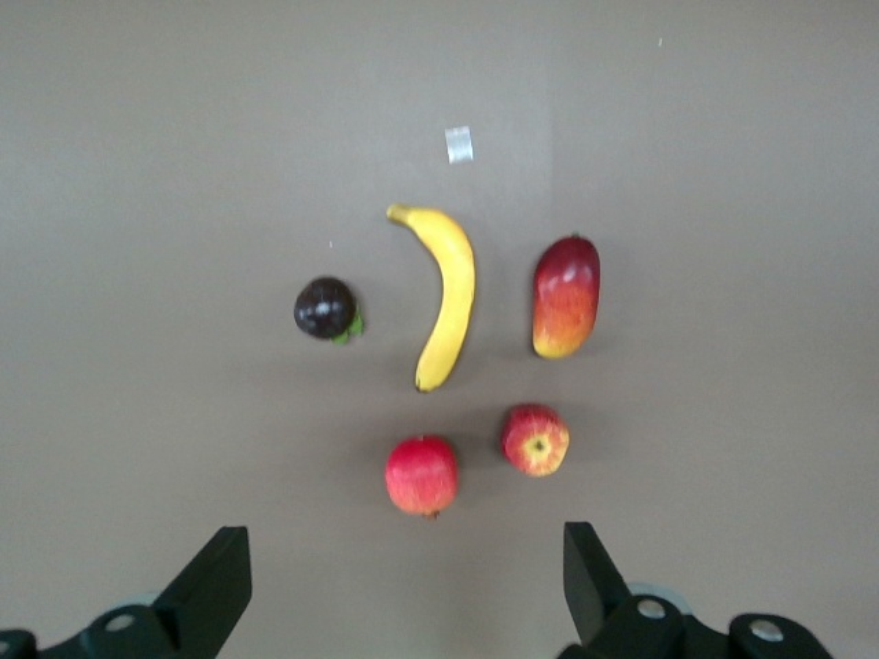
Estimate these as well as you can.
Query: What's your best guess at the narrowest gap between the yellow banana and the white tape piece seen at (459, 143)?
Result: 5 cm.
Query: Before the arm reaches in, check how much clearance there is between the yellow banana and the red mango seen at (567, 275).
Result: 6 cm.
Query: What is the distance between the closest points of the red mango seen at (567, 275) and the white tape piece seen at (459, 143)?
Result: 11 cm.
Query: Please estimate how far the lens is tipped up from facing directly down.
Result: 10 deg.
